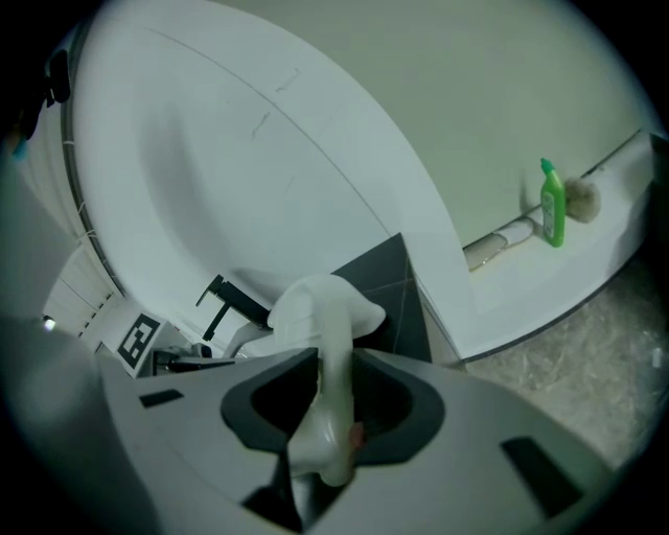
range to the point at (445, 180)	0.297 m.
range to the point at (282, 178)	0.211 m.
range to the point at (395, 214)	0.216 m.
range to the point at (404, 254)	0.192 m.
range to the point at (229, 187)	0.230 m.
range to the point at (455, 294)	0.285 m.
